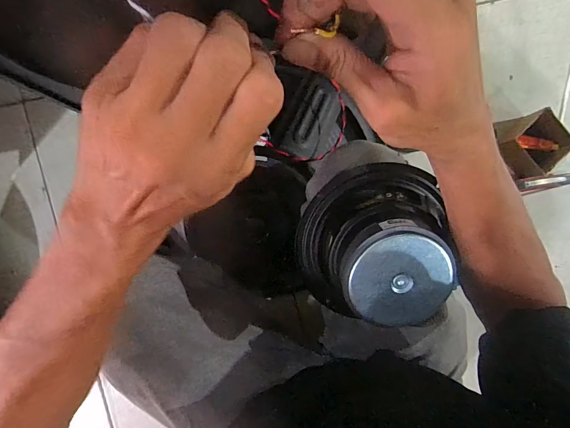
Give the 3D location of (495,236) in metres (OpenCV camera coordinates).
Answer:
(0.163, 0.017, 0.255)

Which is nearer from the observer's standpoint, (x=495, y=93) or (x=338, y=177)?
(x=338, y=177)

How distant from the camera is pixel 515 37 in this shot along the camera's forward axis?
0.68 meters

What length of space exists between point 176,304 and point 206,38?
0.935 ft

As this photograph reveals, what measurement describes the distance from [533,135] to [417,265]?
558 mm

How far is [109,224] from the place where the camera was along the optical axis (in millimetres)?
197

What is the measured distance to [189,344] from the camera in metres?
0.36

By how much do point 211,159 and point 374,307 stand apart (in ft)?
0.68

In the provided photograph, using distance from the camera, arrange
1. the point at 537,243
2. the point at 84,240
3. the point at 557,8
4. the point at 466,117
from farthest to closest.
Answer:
the point at 557,8 > the point at 537,243 > the point at 84,240 > the point at 466,117

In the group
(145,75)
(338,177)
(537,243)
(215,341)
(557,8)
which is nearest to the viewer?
(145,75)

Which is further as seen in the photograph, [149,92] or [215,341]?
[215,341]

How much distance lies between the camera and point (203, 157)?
0.494 ft

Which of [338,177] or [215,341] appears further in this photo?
[215,341]

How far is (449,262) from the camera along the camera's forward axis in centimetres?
28.3

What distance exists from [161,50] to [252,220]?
0.30 m

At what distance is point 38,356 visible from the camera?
8.93 inches

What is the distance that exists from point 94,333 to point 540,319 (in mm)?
358

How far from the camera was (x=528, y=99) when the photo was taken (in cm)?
67.4

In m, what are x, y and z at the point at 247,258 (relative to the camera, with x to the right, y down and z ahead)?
(-0.044, 0.054, 0.431)

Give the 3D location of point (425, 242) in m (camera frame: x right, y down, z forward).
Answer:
(0.116, 0.024, 0.278)

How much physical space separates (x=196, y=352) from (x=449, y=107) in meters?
0.32

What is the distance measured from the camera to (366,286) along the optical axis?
0.950 ft

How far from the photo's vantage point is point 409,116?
0.17 metres
